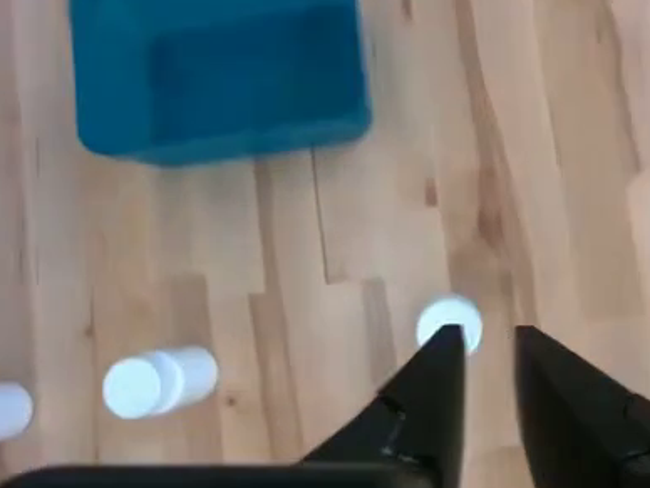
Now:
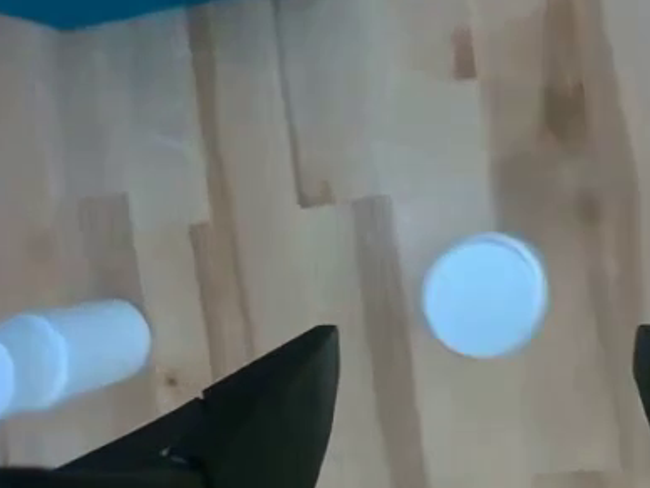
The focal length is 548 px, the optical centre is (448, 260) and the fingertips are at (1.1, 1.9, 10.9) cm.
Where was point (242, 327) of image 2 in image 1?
[284, 365]
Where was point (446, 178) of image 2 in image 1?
[420, 265]
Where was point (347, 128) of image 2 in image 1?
[358, 233]
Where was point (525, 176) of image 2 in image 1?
[468, 264]
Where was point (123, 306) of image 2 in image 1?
[201, 350]
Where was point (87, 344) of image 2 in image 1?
[189, 373]
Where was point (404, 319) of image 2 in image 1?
[394, 355]
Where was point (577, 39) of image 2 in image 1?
[497, 187]
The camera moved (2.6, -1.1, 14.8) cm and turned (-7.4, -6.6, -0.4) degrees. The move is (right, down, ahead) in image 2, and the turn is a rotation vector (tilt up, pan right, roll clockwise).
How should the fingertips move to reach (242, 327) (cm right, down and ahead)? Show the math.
Match in image 1: (284, 365)
Lens distortion: small
Corrected for the turn = (284, 365) rotated by (7.4, 6.6, 0.4) degrees = (352, 290)
Parallax in x = 352 - 242 = 110 px
Pixels from centre = 352 - 448 = -96 px
Depth = (focal length * move right - pixels from centre * move ahead) / parallax = (548 * 2.6 - (-96) * 14.8) / 110 = (1424.8 - (-1420.8)) / 110 = 2845.6 / 110 = 25.9 cm
Right of the camera = (x - centre x) * depth / focal length = (242 - 448) * 25.9 / 548 = -9.7 cm
Down from the camera = (y - centre y) * depth / focal length = (327 - 260) * 25.9 / 548 = 3.2 cm
From the fingertips = (right, down, depth) - fingertips = (-9.7, 3.2, 25.9) - (1.1, 1.9, 10.9) = (-10.8, 1.3, 15.0) cm
Between the fingers? no
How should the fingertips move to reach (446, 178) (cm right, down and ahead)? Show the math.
Match in image 1: (420, 265)
Lens distortion: small
Corrected for the turn = (420, 265) rotated by (7.4, 6.6, 0.4) degrees = (484, 194)
Parallax in x = 484 - 446 = 38 px
Pixels from centre = 484 - 448 = 36 px
Depth = (focal length * move right - pixels from centre * move ahead) / parallax = (548 * 2.6 - 36 * 14.8) / 38 = (1424.8 - 532.8) / 38 = 892 / 38 = 23.5 cm
Right of the camera = (x - centre x) * depth / focal length = (446 - 448) * 23.5 / 548 = -0.1 cm
Down from the camera = (y - centre y) * depth / focal length = (178 - 260) * 23.5 / 548 = -3.5 cm
From the fingertips = (right, down, depth) - fingertips = (-0.1, -3.5, 23.5) - (1.1, 1.9, 10.9) = (-1.2, -5.4, 12.6) cm
Between the fingers? no
